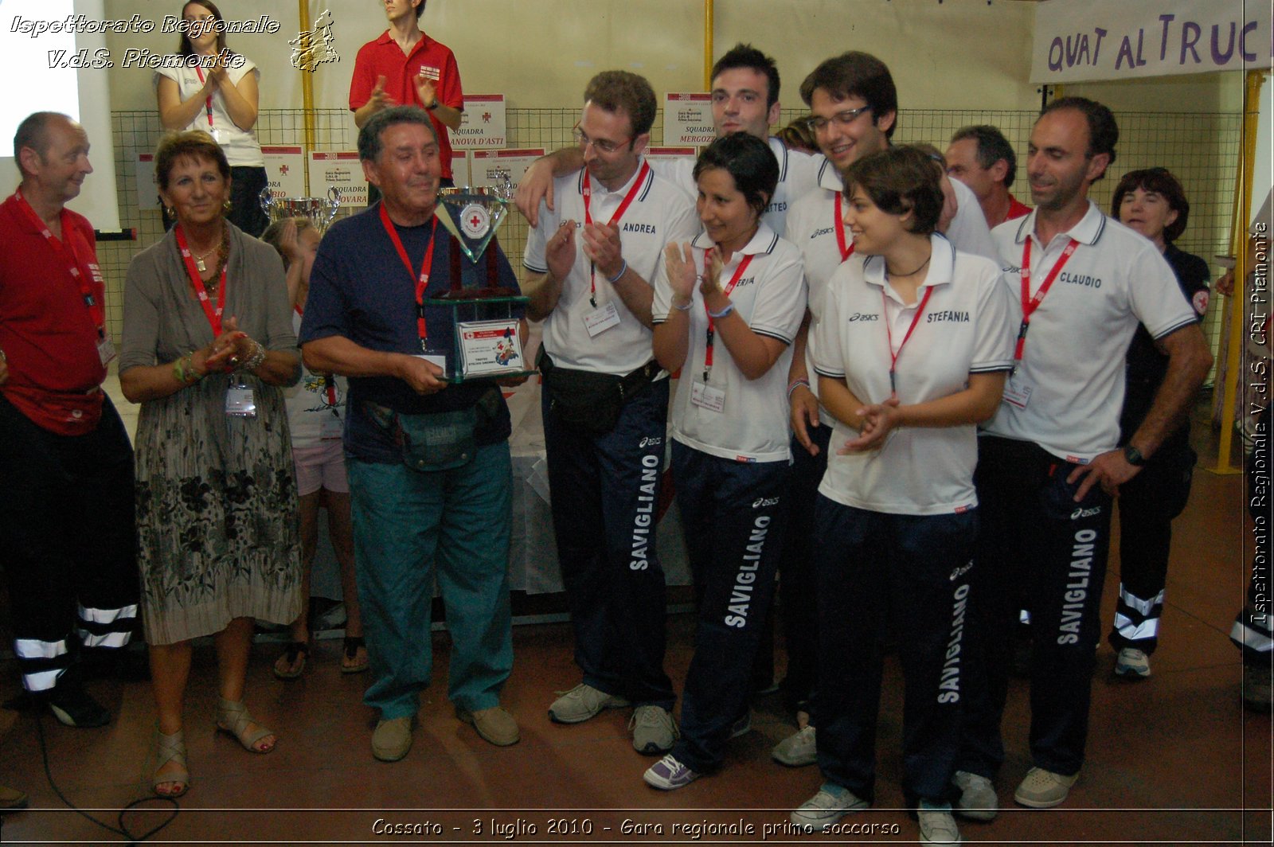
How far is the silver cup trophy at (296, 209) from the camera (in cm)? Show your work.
Opposite edges: (263, 209), (342, 210)
Actual size ≈ 31.2 cm
Apparent size = √((342 − 263)² + (210 − 209)²) = 79 px
Focal length ≈ 1010 px
Depth = focal length × actual size ÷ apparent size = 1010 × 31.2 ÷ 79 = 398.9 cm
